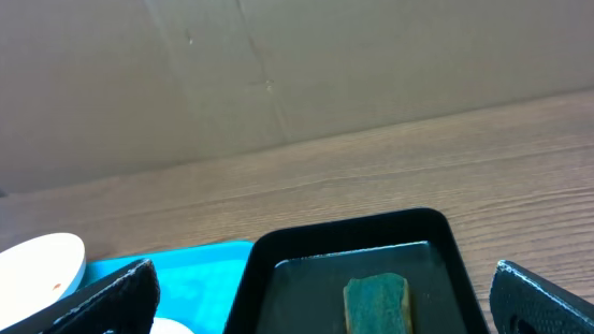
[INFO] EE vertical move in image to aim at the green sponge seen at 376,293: down
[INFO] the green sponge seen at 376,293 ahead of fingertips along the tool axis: 134mm
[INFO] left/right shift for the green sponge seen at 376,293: right 43mm
